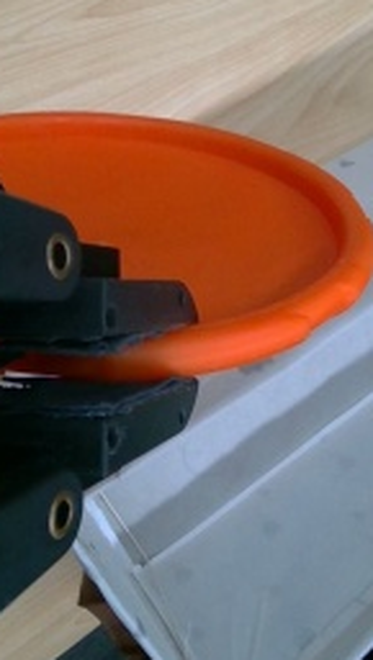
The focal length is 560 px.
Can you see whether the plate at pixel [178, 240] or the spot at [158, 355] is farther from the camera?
The more distant is the plate at pixel [178, 240].
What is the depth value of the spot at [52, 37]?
Roughly 35.7cm from the viewpoint.
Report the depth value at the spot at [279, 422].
Around 56.1cm.
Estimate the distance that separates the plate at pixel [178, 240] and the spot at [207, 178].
About 4.4cm.
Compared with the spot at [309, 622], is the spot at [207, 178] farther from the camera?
Nope
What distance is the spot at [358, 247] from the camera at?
Approximately 16.6cm.
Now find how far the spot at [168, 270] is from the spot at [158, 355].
Somewhere around 8.2cm.
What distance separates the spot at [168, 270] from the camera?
17.9cm.
